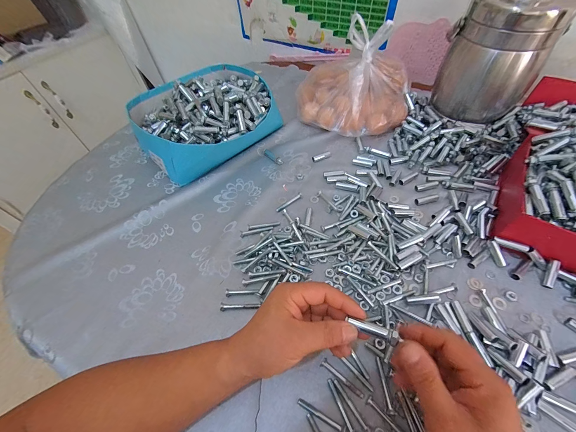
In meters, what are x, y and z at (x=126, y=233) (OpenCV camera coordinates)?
(-0.279, 0.031, 0.433)

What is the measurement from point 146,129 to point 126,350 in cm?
38.2

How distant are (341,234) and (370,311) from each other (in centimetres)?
12.3

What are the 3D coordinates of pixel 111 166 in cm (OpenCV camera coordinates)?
(-38.9, -11.0, 55.1)

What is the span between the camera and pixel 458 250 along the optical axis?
1.208 ft

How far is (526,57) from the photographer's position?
1.400 ft

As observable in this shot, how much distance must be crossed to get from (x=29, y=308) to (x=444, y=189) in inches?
27.06

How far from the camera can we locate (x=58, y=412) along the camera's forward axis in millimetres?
229

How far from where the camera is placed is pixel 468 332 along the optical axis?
0.31 m

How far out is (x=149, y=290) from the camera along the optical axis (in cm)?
37.4

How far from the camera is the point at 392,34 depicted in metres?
0.62

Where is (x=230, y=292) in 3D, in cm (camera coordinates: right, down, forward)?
(-8.2, 10.9, 35.6)

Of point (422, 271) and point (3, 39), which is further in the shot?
point (3, 39)

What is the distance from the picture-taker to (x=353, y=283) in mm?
352

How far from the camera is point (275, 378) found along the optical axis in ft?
0.98

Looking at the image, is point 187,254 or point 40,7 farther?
point 40,7

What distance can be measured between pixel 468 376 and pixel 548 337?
7.77 inches

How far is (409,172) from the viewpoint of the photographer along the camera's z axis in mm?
474

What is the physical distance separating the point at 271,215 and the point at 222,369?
250mm

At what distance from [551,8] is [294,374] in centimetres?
64.4

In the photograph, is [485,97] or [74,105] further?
[74,105]

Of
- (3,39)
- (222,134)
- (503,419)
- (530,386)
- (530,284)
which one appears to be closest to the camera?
(503,419)

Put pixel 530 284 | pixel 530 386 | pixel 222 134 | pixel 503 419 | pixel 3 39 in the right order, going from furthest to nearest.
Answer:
pixel 3 39, pixel 222 134, pixel 530 284, pixel 530 386, pixel 503 419
